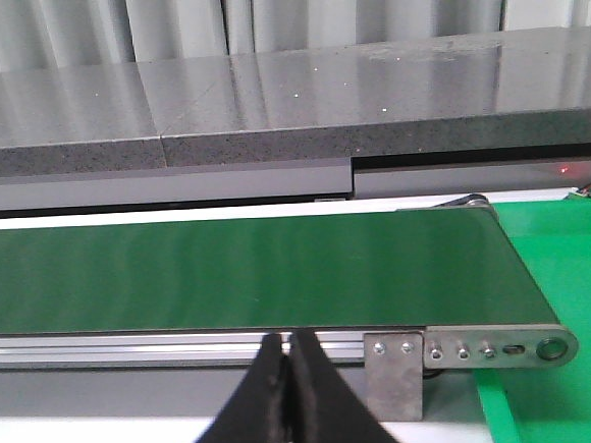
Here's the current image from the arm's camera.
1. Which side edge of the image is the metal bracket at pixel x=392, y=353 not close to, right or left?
left
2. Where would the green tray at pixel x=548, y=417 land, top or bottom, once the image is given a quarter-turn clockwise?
bottom
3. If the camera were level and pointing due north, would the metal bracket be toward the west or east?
east
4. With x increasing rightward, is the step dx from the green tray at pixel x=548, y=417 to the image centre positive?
no
